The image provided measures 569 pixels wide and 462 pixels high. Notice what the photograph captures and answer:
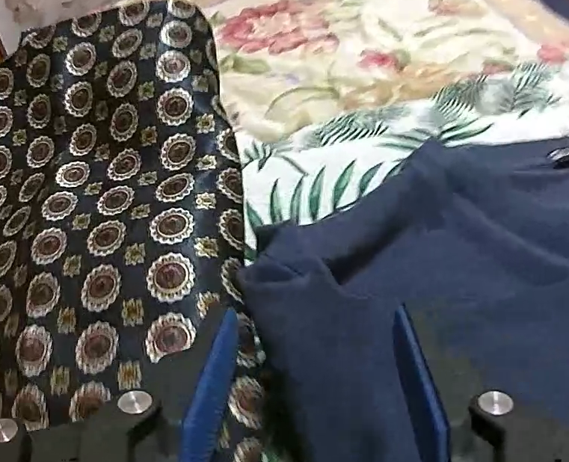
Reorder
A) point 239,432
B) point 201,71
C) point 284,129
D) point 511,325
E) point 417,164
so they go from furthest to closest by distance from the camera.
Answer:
point 284,129 → point 417,164 → point 201,71 → point 511,325 → point 239,432

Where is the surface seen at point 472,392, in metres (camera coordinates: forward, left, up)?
(0.080, -0.035, -0.031)

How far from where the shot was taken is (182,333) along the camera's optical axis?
0.13 m

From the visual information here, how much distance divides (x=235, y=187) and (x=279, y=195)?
0.08 meters

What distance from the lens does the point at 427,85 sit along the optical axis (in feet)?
2.54

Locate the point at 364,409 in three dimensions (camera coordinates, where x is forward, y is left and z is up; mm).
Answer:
(140, -25, -58)

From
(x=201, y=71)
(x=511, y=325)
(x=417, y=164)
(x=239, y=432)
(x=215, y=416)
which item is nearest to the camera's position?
(x=215, y=416)

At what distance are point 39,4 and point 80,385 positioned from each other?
2128 mm

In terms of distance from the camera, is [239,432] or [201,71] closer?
[239,432]

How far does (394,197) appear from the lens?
0.21 m

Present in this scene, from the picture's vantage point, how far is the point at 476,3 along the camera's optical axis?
3.265 ft

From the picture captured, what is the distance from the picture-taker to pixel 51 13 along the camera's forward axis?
1.71 m

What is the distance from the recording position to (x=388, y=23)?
96.1 centimetres

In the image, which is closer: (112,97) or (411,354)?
(411,354)

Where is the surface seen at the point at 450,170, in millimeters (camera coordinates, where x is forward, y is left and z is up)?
(224, -84, 30)

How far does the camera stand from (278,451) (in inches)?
6.13

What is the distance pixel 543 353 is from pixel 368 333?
76 millimetres

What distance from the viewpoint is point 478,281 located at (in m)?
0.19

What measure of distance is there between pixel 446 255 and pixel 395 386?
7.3 cm

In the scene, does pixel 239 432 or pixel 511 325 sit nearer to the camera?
pixel 239 432

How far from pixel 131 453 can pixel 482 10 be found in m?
1.18

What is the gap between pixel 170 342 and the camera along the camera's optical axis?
0.13m

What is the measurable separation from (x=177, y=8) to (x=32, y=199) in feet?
0.36
